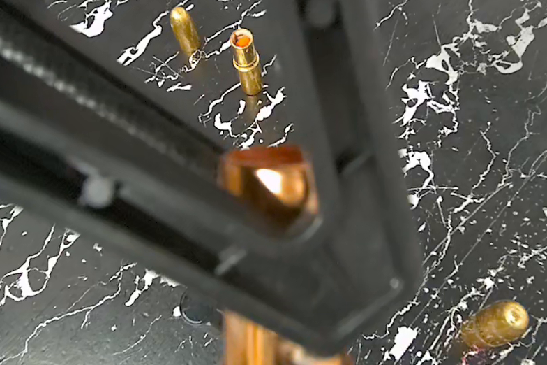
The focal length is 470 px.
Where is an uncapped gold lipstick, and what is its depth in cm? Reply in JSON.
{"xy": [247, 63], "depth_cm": 34.7}
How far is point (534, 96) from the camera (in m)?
0.361
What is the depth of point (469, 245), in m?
0.318
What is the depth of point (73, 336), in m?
0.312
